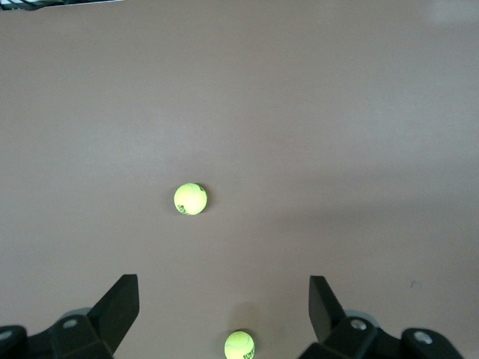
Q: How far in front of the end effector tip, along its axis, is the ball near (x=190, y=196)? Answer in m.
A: 0.433m
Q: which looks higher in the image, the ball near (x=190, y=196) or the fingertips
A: the ball near (x=190, y=196)
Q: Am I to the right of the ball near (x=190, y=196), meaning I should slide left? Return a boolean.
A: true
